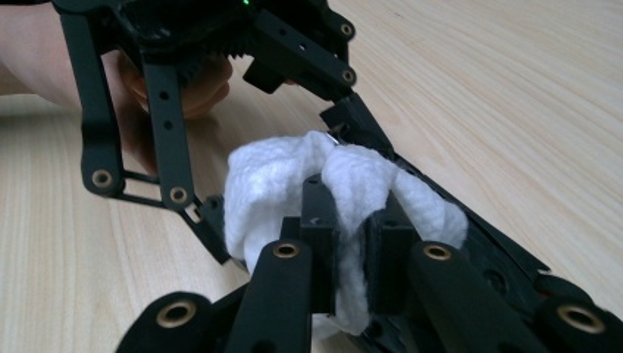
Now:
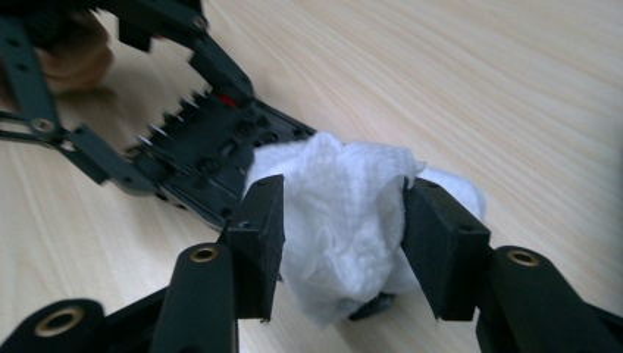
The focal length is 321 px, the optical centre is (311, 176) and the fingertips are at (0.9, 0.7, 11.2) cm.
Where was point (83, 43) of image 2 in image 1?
[210, 80]
